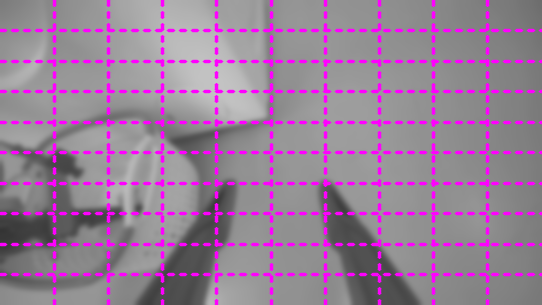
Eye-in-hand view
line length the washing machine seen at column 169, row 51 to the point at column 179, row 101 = 87mm
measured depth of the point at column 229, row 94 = 296mm
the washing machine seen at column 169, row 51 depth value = 226mm
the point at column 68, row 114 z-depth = 308mm
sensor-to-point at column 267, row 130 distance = 362mm
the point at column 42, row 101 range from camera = 278mm
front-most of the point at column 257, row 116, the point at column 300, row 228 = the point at column 300, row 228
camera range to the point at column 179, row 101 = 300mm
